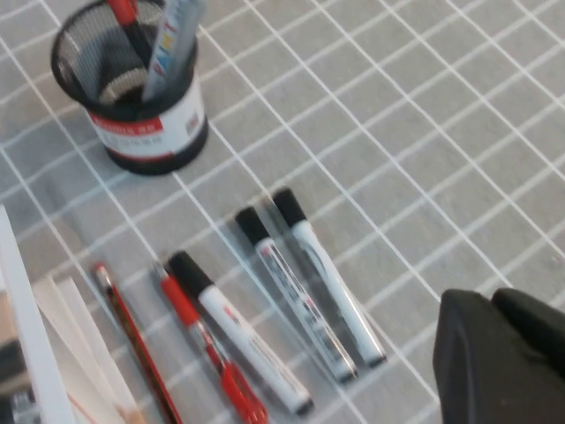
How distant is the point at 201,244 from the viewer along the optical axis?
398mm

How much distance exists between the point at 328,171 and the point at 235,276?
0.111 m

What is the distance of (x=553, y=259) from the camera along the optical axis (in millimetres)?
393

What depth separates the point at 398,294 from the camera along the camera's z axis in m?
0.384

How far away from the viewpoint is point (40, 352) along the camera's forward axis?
332 mm

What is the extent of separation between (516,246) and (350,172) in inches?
5.27

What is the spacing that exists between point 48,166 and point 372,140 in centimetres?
25.8

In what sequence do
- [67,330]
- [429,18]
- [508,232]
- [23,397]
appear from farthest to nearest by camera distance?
1. [429,18]
2. [508,232]
3. [67,330]
4. [23,397]

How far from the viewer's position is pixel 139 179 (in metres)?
0.419

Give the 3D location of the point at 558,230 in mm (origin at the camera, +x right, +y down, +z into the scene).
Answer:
(209, 9, 402)

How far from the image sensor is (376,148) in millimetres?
428

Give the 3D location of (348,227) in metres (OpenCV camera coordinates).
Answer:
(0.054, 0.006, 0.403)

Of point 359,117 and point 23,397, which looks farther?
point 359,117

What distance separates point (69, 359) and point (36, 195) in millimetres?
139

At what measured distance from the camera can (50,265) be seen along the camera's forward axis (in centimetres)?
39.2

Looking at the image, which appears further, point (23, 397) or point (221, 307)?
point (221, 307)

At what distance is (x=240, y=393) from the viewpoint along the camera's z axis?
0.350m

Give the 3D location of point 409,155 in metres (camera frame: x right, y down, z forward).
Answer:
(0.105, -0.051, 0.426)

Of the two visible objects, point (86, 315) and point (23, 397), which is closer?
point (23, 397)

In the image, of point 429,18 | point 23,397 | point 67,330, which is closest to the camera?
point 23,397

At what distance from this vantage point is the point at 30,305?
1.125 feet

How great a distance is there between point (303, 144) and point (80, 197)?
17.8 cm
